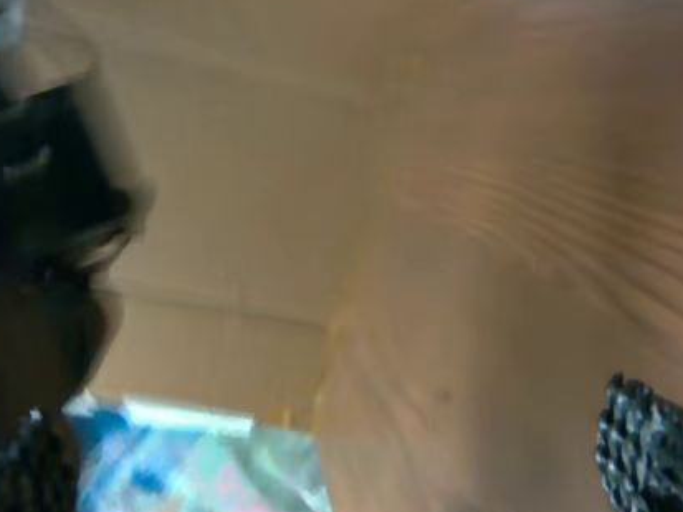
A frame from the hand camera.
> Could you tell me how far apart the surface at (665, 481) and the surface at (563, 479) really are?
30.5 cm
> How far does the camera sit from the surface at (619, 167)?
35.3 cm
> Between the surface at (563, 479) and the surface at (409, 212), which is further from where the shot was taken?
The surface at (409, 212)
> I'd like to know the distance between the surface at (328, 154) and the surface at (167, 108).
25.6 cm
